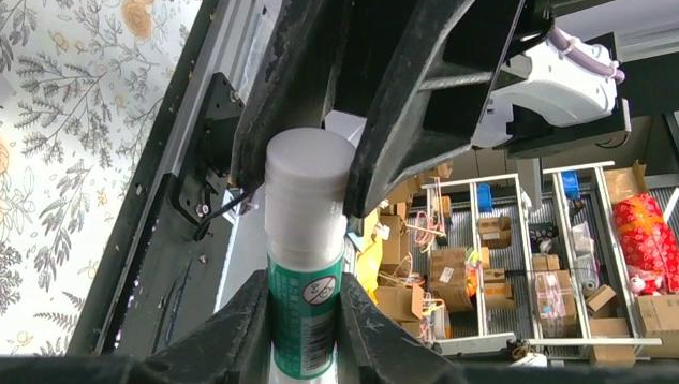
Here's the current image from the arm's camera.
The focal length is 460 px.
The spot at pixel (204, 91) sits 54 cm from the camera.
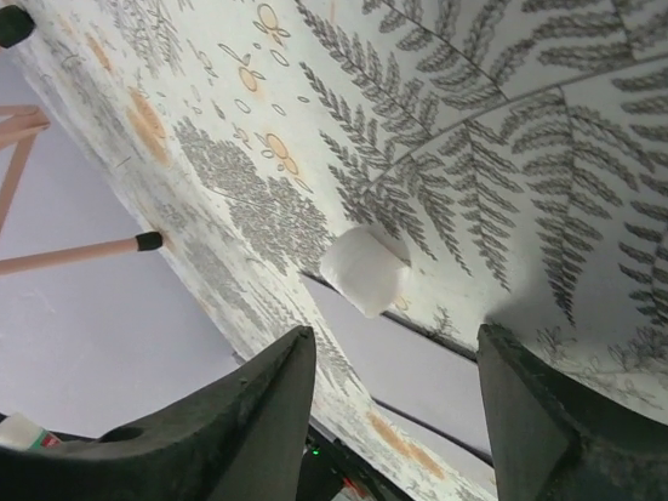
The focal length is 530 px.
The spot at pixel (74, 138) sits 63 cm from the camera.
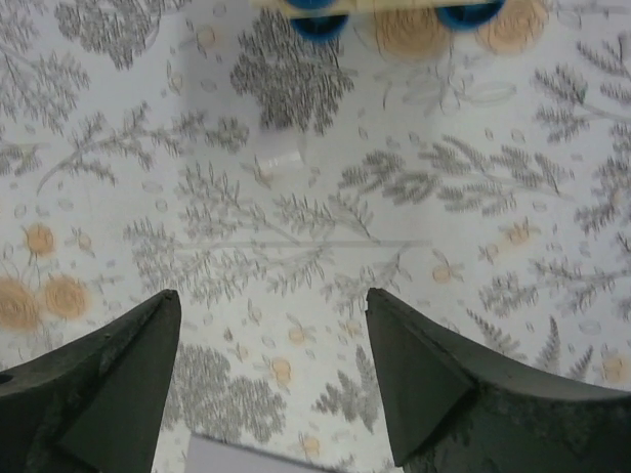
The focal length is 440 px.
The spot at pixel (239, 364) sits 27 cm from the camera.
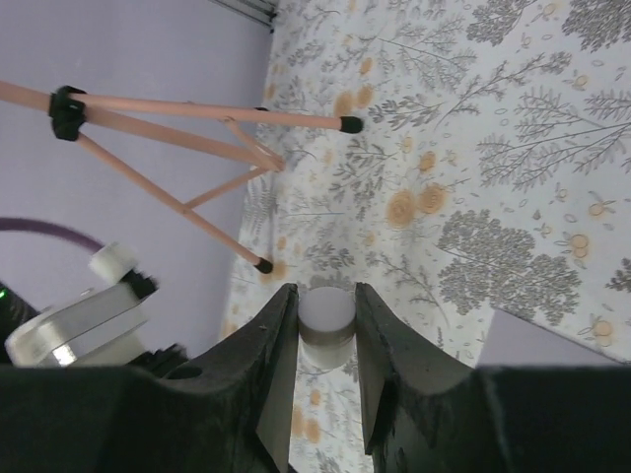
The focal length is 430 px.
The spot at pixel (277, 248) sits 63 cm from the camera.
